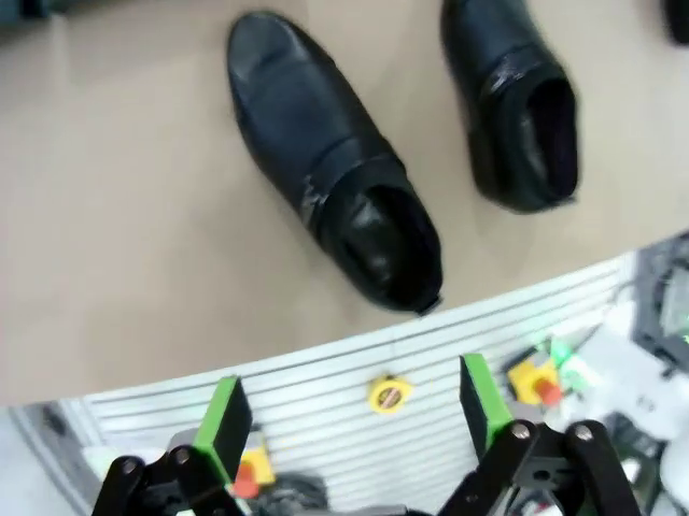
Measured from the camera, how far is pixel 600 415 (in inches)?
24.28

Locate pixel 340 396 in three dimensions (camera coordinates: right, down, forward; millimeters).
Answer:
(-10, 199, 572)

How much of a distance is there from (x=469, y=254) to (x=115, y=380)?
388 mm

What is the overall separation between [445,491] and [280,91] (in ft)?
2.590

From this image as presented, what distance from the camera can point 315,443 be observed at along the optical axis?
59.2 centimetres

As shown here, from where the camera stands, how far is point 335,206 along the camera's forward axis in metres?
0.257

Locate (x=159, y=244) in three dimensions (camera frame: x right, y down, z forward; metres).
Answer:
(-0.164, -0.018, 0.317)

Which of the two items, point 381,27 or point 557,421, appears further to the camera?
point 557,421

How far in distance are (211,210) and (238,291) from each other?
7.8 cm

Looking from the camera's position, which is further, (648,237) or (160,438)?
(160,438)

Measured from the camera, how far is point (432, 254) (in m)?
0.287

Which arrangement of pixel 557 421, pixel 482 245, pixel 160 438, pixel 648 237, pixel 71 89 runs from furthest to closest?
pixel 557 421
pixel 160 438
pixel 648 237
pixel 482 245
pixel 71 89

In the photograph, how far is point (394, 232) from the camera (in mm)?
310

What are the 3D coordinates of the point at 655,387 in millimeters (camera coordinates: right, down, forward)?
(500, 200, 473)

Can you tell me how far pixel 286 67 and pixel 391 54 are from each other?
0.106m

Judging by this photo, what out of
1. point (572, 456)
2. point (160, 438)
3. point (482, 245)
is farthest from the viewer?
point (160, 438)

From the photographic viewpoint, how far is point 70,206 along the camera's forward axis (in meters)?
0.286

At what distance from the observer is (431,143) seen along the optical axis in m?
0.348

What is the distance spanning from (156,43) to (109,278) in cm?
21.3

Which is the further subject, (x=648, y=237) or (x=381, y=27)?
(x=648, y=237)

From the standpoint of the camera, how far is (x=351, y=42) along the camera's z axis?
0.305 metres

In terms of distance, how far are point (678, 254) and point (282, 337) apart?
8.361 feet

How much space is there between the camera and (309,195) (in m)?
0.264
